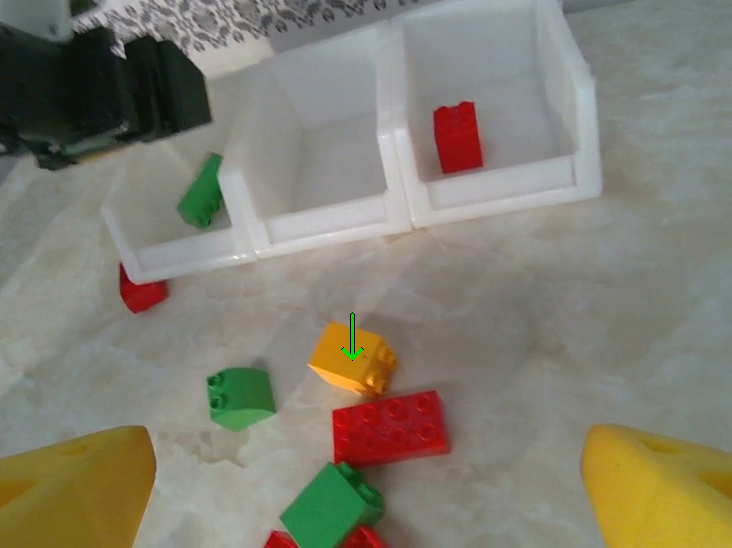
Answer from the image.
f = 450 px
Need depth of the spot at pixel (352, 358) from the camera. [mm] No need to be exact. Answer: 267mm
